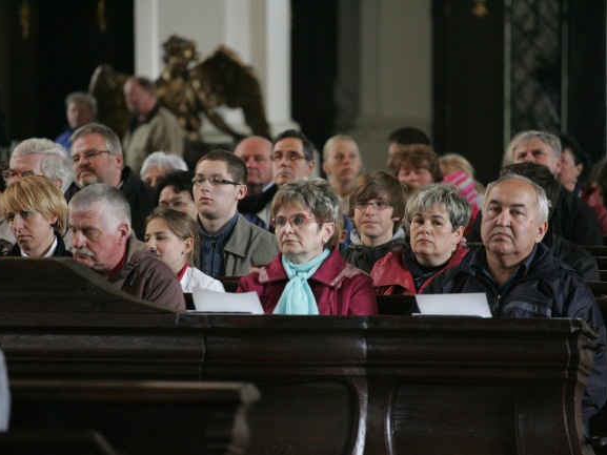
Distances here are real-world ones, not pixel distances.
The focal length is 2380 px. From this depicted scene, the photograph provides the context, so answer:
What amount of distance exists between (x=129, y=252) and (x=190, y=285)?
3.16ft

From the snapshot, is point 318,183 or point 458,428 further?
point 318,183

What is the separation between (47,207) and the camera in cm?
928

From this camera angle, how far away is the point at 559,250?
9.40 meters

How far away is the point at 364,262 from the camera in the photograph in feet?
32.5

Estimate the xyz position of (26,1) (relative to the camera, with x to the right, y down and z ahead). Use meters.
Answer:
(-2.53, -2.07, 21.78)

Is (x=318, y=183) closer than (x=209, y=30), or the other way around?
(x=318, y=183)

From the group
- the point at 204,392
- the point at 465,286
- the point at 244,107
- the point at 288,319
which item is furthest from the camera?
the point at 244,107

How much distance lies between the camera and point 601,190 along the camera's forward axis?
15.0 metres

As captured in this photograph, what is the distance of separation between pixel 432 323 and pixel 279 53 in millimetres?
14308

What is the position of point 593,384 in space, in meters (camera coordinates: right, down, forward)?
(0.95, 0.51, 7.76)

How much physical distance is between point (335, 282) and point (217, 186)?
8.07ft

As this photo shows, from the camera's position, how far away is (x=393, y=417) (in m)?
7.01

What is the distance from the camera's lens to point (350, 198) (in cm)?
1040

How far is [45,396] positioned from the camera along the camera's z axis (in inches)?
207

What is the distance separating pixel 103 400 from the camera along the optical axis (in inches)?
208

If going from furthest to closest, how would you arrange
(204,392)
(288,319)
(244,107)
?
(244,107)
(288,319)
(204,392)

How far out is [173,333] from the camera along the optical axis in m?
6.89

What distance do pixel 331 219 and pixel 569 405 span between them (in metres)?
1.88

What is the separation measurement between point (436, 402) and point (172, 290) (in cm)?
134

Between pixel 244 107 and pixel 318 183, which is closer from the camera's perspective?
pixel 318 183

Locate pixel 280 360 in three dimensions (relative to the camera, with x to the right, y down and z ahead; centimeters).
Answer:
(-7, 39, 692)

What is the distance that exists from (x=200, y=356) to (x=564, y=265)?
1.71 m
